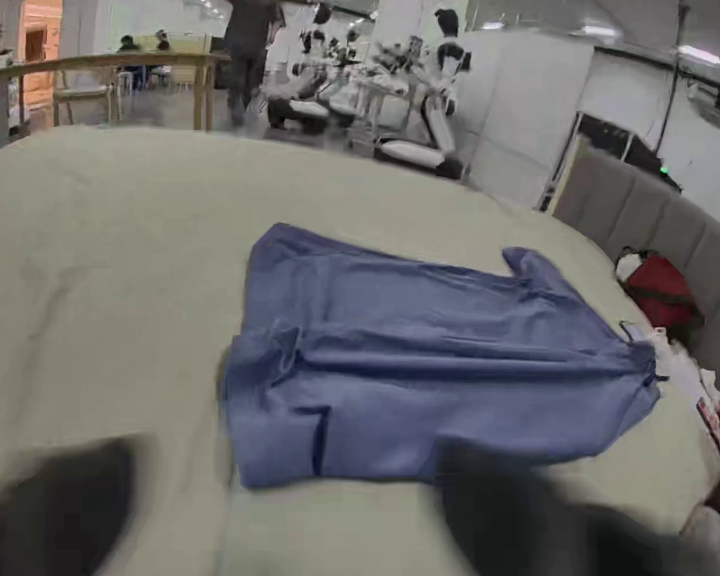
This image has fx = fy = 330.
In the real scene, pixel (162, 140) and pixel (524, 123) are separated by 3004mm, point to point.
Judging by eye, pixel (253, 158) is 731mm from the camera.
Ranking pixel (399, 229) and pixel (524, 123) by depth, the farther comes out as pixel (524, 123).
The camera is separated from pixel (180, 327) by 251mm.
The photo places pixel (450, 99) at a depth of 2359mm.
